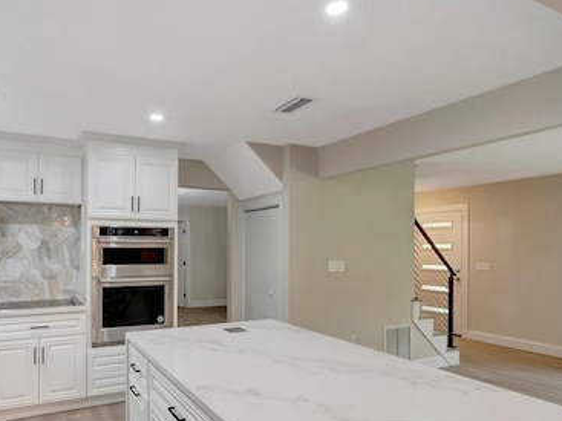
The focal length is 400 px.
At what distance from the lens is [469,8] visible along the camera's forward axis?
1932mm

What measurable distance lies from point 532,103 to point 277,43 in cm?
166

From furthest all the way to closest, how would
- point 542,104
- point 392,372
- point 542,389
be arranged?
point 542,389, point 542,104, point 392,372

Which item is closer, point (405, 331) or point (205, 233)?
point (405, 331)

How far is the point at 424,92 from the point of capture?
2865mm

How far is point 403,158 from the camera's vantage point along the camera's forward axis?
136 inches

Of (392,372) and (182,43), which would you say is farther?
(182,43)

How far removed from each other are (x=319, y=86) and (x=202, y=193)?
3.95 m

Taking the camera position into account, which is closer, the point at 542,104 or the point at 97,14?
the point at 97,14

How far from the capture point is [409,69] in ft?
8.17

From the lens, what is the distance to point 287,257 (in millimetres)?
3988

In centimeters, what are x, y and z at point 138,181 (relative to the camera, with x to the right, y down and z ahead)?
(-133, -26, 353)

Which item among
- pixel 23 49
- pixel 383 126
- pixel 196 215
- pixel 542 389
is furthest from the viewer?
pixel 196 215

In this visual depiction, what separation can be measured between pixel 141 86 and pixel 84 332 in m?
2.11

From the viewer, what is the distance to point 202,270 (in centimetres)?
844

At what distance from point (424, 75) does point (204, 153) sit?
2.35 m

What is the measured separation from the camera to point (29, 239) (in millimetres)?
3453

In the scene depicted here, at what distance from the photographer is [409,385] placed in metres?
1.45

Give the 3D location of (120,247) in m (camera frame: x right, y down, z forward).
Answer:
(-1.46, 0.33, 3.36)

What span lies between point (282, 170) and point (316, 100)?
129 centimetres

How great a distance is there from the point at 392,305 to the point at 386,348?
49cm

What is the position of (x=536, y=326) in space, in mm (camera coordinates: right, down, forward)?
(3437, 1652, 5990)

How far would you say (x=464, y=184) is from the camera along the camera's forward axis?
6.73 meters
